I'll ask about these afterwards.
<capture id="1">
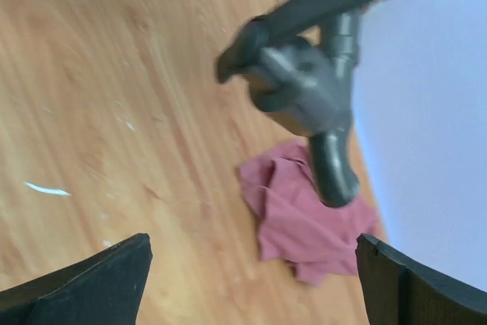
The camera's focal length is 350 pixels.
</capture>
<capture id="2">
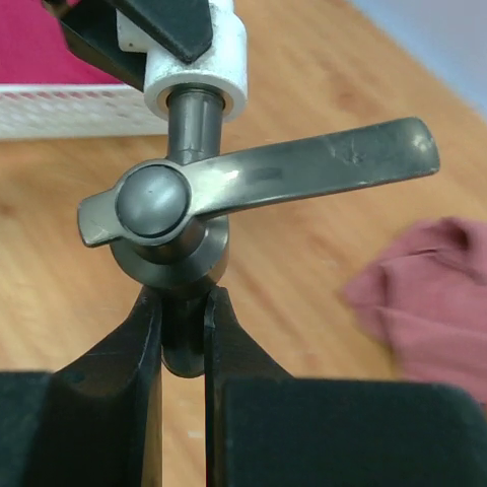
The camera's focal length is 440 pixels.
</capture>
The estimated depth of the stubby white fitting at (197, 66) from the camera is fourteen centimetres.
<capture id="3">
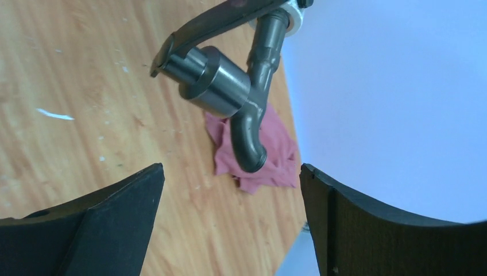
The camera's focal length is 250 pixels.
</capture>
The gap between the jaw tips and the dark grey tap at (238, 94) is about five centimetres.
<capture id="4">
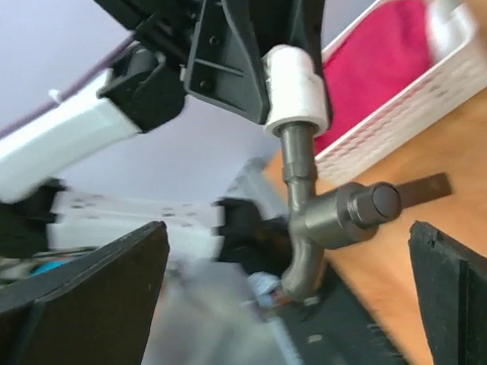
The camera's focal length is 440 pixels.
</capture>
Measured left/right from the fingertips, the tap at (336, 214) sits two centimetres to the right.
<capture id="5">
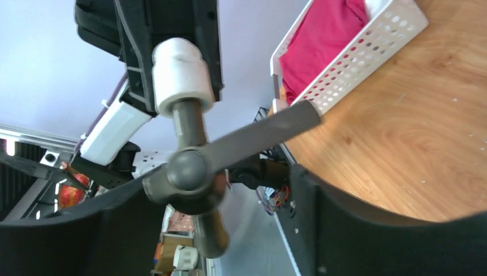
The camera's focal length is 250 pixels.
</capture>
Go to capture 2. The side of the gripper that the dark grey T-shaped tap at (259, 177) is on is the right.
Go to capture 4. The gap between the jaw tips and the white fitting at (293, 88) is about twelve centimetres.
